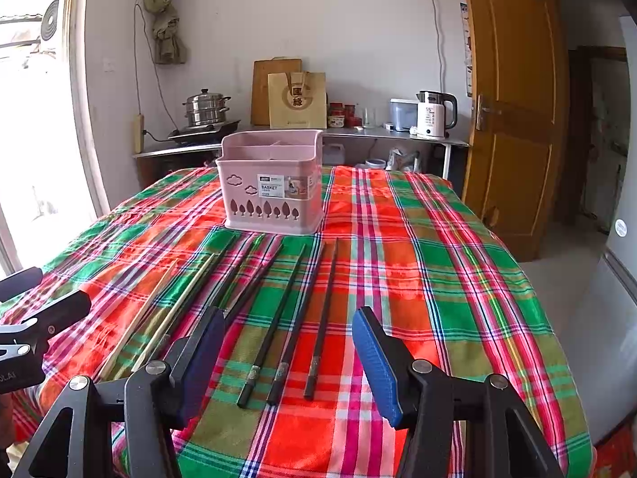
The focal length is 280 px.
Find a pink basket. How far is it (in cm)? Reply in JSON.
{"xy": [269, 171], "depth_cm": 36.8}
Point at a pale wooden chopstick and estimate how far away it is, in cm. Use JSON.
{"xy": [161, 285], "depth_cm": 31.0}
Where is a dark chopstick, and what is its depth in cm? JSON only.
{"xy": [281, 374], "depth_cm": 20.1}
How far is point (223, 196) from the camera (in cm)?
41.5
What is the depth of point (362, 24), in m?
1.247
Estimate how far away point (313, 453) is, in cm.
14.1
